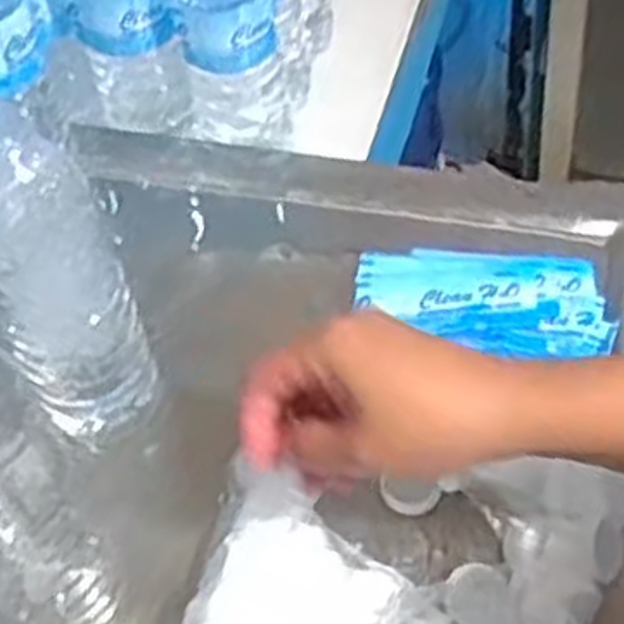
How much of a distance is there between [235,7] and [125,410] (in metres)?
0.24

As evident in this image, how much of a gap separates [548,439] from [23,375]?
27.9 centimetres

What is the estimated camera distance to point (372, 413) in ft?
1.48

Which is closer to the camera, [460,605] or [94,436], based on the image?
[460,605]

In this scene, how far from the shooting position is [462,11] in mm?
1586

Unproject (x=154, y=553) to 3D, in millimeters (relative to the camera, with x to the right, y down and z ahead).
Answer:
(-79, 123, 590)

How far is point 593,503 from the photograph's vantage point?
54.3cm

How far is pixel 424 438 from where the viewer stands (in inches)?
17.58

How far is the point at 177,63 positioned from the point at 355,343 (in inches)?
13.00

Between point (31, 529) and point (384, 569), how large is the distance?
0.17m

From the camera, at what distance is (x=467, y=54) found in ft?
5.38

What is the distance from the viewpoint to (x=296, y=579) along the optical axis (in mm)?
537

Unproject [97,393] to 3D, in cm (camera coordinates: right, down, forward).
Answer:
(-11.1, 4.2, 61.0)

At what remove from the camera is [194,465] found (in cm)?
62.3

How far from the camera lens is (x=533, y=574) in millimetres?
522

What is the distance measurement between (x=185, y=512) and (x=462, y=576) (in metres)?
0.16

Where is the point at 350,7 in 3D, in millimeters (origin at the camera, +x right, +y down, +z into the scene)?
(43, -331, 1239)

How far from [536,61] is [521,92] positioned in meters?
0.06

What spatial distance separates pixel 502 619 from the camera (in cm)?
51.5
